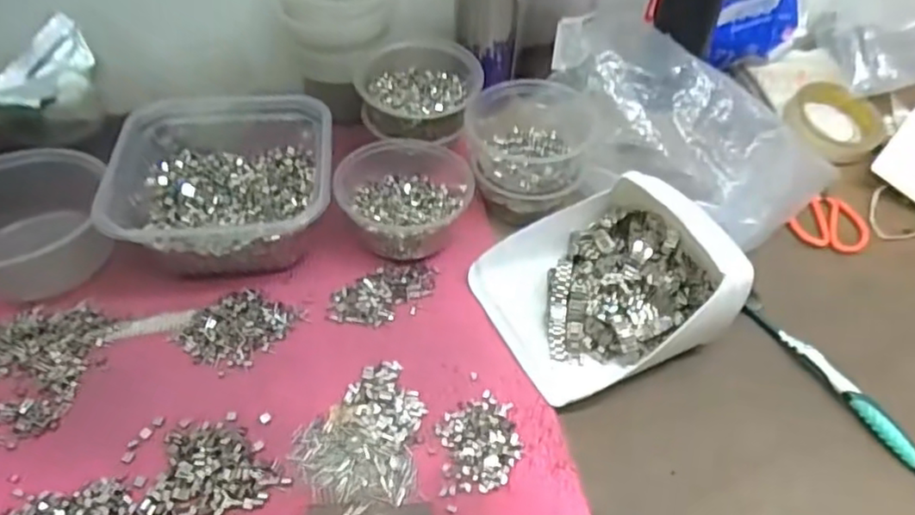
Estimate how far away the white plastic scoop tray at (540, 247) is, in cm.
50.1
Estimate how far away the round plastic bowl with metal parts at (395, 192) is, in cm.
57.0
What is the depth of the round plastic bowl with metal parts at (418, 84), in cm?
62.2
